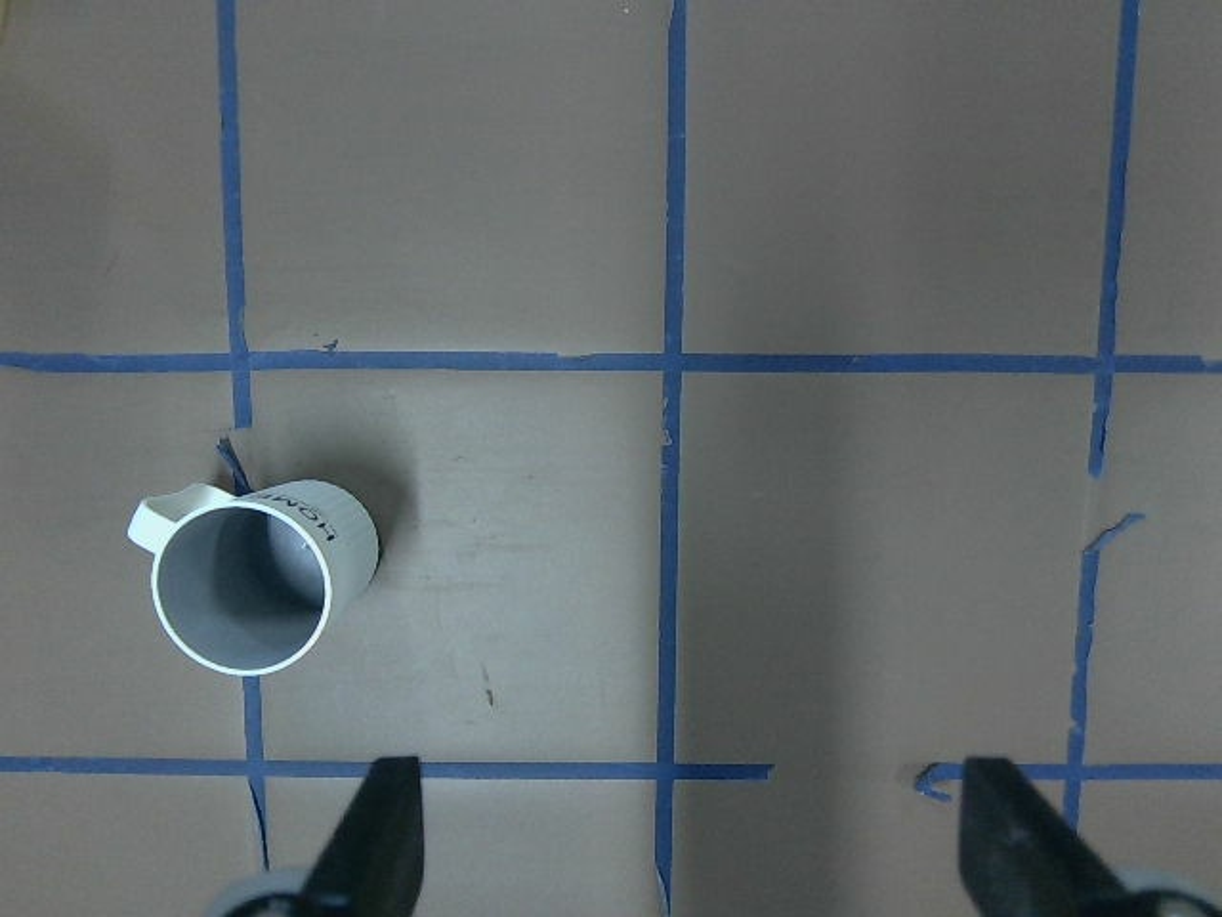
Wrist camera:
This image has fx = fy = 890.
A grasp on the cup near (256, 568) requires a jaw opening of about 10.5cm.
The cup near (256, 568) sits 49.9cm from the camera.
